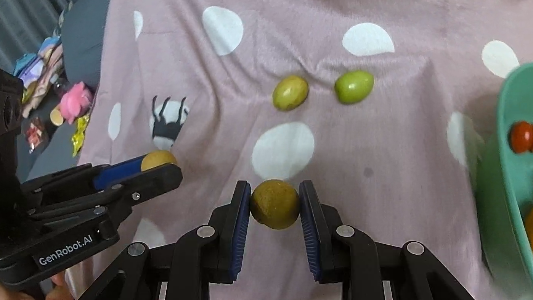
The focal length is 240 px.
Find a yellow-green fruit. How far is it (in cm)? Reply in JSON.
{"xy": [273, 205], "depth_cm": 10.4}
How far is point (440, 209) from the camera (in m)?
0.130
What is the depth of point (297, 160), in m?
0.229
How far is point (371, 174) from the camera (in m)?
0.190
